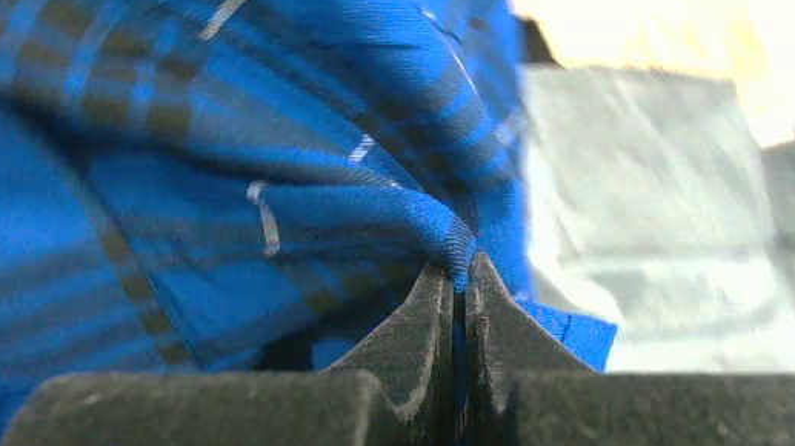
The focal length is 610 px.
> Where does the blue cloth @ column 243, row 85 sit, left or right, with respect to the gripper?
Left.
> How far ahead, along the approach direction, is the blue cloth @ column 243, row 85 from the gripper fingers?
Roughly 3.0 centimetres.
